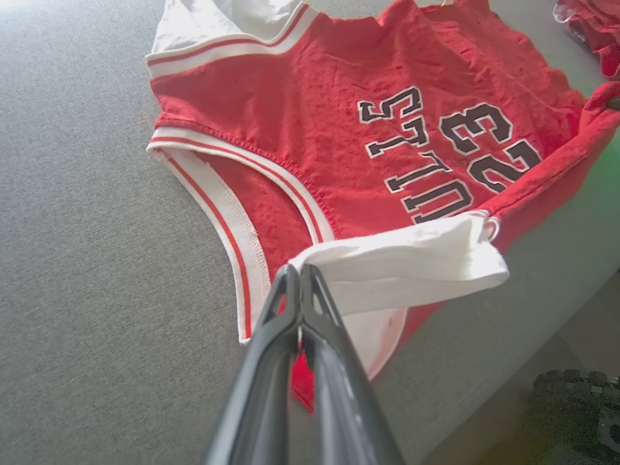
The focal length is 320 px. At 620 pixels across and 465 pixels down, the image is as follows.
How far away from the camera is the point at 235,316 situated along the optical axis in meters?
0.181

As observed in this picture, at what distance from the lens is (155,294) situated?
0.573ft

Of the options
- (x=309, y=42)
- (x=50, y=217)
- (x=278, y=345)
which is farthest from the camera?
(x=309, y=42)

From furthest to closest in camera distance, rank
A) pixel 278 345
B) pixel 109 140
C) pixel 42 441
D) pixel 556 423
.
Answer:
1. pixel 556 423
2. pixel 109 140
3. pixel 42 441
4. pixel 278 345

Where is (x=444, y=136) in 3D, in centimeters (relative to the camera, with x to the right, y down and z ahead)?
(11.2, -8.0, 26.9)

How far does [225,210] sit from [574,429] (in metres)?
0.593

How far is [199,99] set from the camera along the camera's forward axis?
0.226 meters

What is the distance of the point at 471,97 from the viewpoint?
302 millimetres

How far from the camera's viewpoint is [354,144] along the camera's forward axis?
0.245 m

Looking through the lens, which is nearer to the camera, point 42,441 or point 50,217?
point 42,441

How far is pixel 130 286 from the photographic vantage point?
6.81 inches

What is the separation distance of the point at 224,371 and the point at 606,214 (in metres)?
0.387

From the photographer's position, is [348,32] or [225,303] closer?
[225,303]

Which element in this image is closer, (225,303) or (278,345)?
(278,345)

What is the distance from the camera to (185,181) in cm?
20.5

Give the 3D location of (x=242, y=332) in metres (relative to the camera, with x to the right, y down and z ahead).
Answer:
(-0.039, 0.058, 0.177)

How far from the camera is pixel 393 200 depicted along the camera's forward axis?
0.768 feet

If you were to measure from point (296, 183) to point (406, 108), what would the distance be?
0.125 metres

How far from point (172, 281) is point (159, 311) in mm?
18

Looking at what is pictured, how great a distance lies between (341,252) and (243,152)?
0.430ft

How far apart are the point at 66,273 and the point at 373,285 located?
0.167m

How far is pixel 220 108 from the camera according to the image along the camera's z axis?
0.747 feet

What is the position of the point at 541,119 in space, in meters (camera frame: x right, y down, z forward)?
(0.223, -0.109, 0.309)
